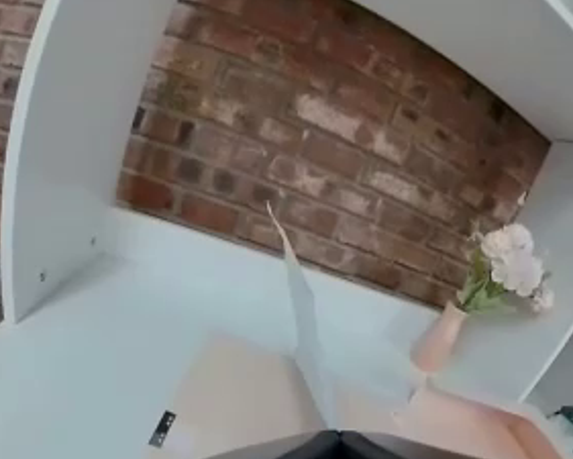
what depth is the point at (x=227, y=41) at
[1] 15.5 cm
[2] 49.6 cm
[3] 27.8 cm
2
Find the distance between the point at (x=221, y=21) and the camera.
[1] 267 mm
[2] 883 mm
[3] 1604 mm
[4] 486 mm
4
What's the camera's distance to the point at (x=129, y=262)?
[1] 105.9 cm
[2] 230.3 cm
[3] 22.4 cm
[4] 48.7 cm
4
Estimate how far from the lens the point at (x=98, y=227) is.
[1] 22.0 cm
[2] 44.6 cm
2
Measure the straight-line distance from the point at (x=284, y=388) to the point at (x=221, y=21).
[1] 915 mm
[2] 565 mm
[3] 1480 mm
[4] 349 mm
2
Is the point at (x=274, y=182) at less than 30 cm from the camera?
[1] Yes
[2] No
2
